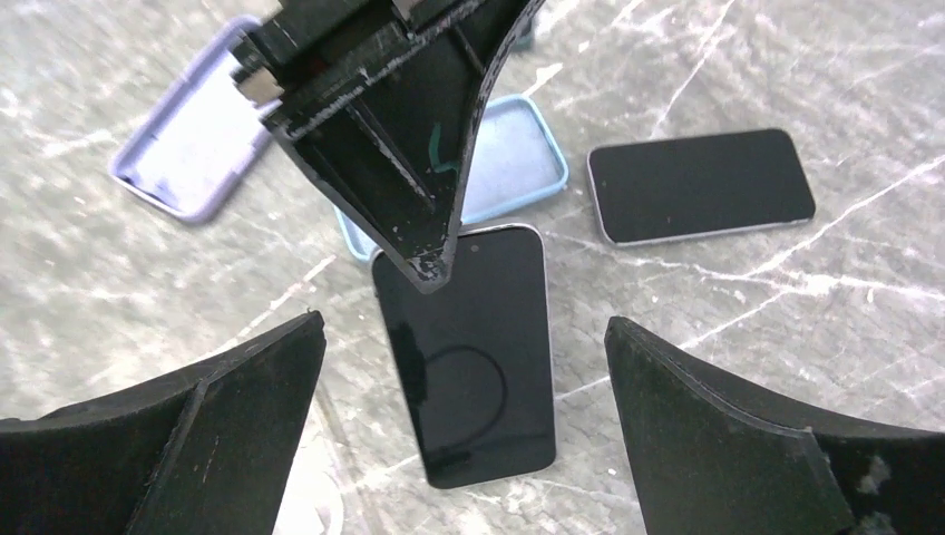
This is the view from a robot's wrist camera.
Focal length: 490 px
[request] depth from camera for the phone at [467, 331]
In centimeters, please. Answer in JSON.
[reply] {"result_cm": 21.0}
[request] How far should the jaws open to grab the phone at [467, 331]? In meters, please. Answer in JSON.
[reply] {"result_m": 0.069}
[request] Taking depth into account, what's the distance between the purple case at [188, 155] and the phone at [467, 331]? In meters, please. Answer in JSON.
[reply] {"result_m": 0.250}
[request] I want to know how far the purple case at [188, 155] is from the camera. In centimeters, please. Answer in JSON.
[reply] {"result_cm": 32.8}
